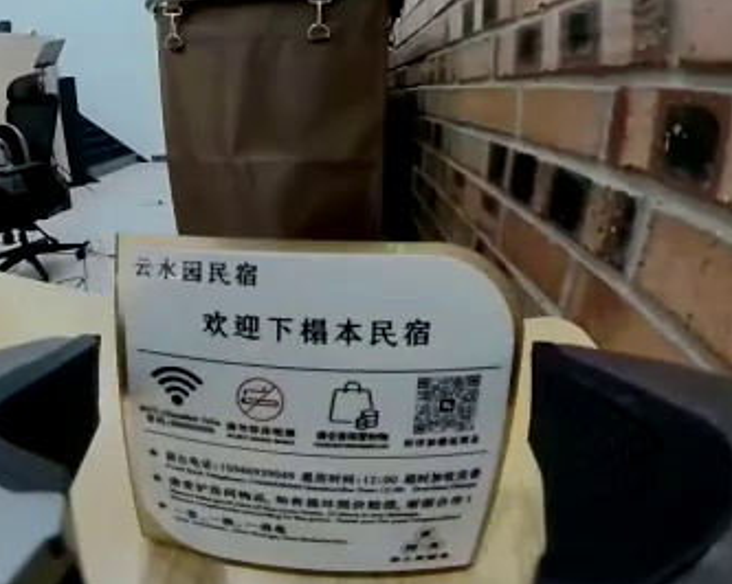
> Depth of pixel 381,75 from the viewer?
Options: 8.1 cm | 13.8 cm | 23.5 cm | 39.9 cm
39.9 cm
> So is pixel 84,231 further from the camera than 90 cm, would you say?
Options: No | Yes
Yes
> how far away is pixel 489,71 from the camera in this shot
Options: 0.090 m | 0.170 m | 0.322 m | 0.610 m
0.322 m
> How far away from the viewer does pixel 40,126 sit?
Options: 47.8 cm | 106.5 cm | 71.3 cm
106.5 cm
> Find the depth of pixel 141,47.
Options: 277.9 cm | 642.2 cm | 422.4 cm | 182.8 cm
277.9 cm
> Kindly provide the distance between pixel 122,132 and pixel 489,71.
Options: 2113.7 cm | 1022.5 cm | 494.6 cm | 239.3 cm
494.6 cm
